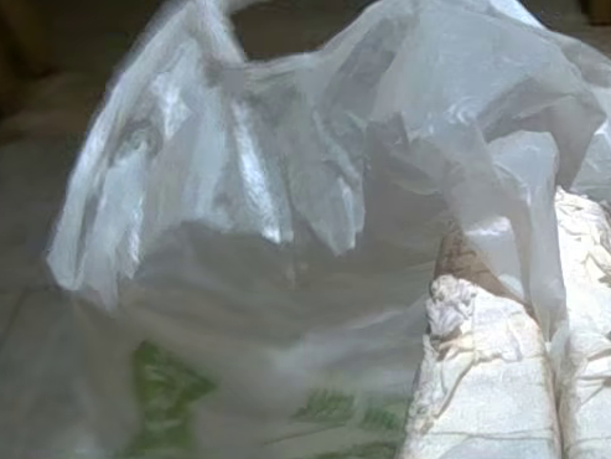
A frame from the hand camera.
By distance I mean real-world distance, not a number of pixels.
distance pixel <0, 58> to pixel <55, 186> ... 0.36 metres
distance pixel <25, 176> to pixel <6, 283> ... 0.26 metres
distance pixel <143, 6> to pixel <56, 37> ... 0.19 metres
closest between pixel <25, 176> and pixel <6, 283> ... Pixel <6, 283>
pixel <143, 6> z distance from camera ... 1.87 metres
pixel <55, 186> depth (from camera) ... 1.41 metres
estimated depth of pixel <0, 58> ... 1.62 metres
pixel <56, 37> farther than pixel <158, 86> by ... 1.63 metres
